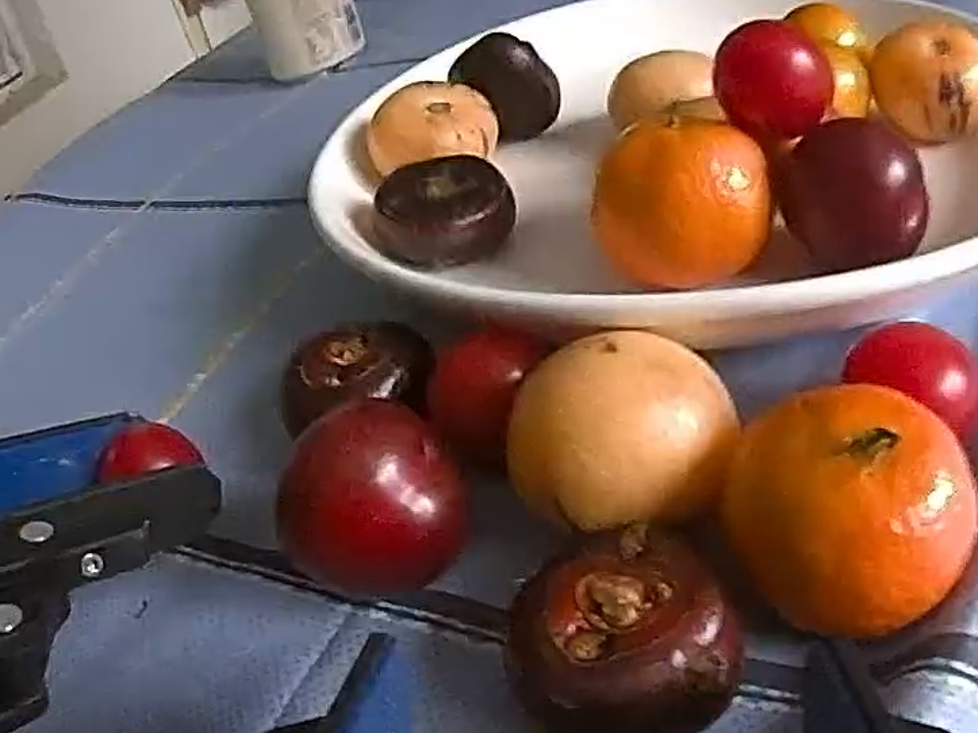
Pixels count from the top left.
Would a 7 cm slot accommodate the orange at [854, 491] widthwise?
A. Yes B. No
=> A.
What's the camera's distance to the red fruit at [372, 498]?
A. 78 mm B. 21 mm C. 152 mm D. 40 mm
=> C.
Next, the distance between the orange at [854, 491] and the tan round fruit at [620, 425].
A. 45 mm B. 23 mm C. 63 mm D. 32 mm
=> A.
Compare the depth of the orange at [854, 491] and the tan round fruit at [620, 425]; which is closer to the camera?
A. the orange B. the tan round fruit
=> A.
